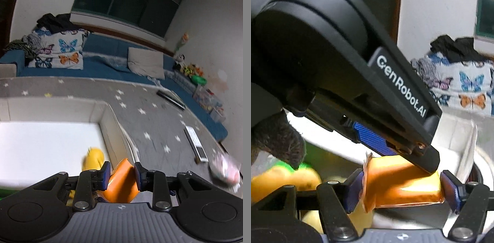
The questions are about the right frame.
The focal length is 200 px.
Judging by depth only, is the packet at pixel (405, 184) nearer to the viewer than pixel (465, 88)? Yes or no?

Yes

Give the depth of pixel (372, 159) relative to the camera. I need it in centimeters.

15.2 cm

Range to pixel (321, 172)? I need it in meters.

0.279 m

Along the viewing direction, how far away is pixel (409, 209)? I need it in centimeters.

21.9 cm

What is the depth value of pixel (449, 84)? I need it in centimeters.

153.6 cm

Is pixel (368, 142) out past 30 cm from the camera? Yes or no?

No

